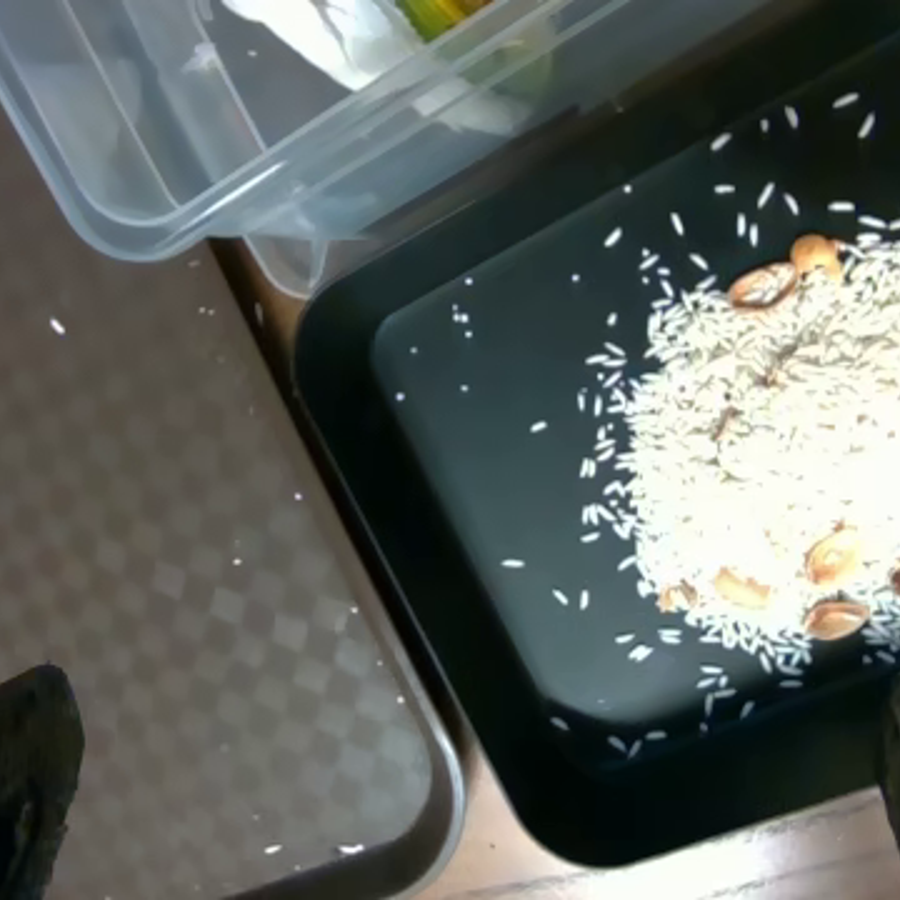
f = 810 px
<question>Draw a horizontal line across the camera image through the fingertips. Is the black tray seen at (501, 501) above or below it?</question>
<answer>above</answer>
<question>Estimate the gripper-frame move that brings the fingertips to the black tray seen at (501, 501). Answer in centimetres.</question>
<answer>right by 1.0, down by 5.4 and forward by 16.0</answer>
